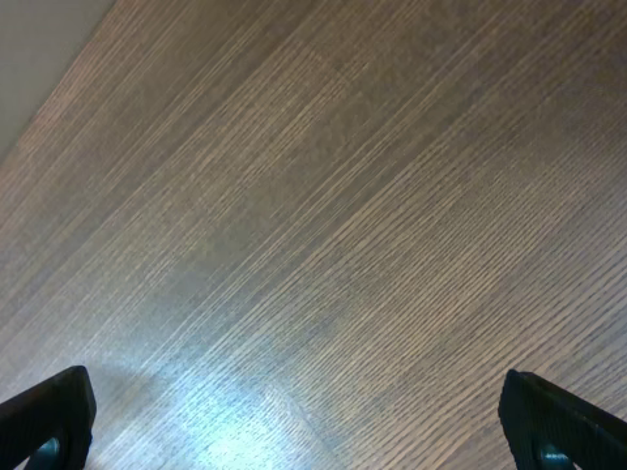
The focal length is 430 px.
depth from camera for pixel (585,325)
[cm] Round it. 23
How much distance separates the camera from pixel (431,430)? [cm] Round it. 25
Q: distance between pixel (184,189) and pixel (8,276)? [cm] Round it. 18
